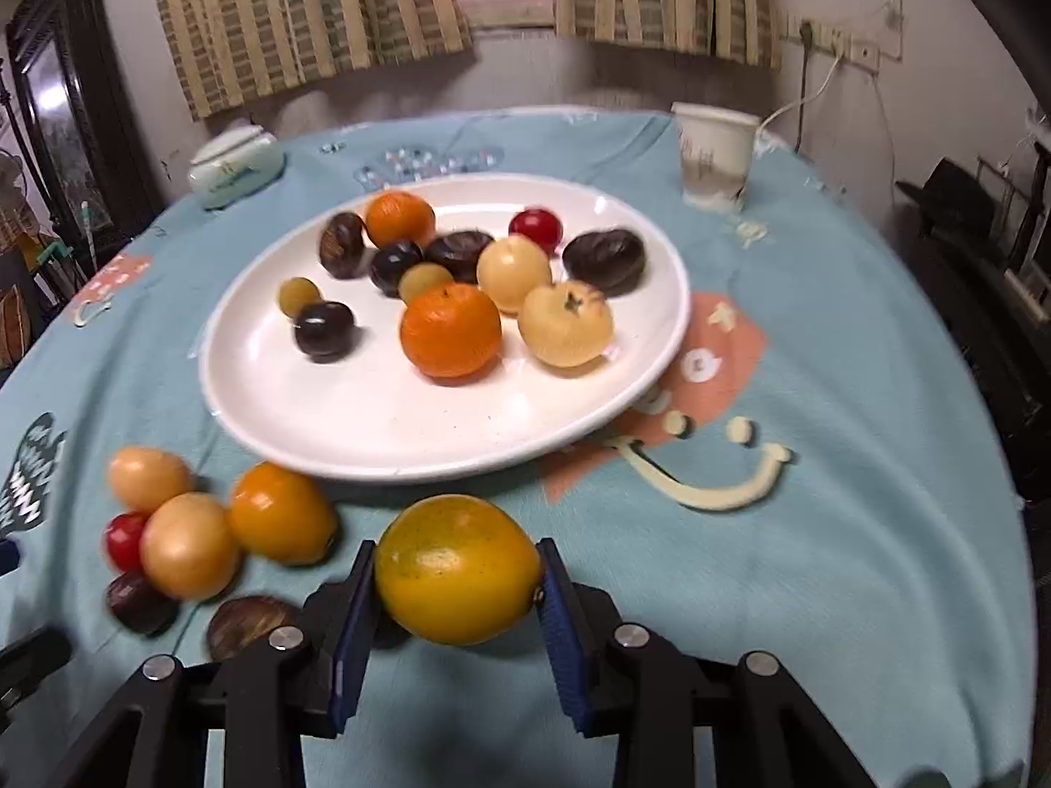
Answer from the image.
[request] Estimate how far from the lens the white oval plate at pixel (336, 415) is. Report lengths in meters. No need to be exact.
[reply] 0.20 meters
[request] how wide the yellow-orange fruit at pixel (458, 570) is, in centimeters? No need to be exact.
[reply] 4 centimeters
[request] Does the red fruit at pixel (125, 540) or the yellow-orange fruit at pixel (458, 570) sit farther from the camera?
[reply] the red fruit
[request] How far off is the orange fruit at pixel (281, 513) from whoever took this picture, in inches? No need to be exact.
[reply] 6 inches
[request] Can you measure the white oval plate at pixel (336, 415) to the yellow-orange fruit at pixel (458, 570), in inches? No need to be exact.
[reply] 5 inches
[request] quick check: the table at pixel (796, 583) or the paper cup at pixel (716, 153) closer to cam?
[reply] the table
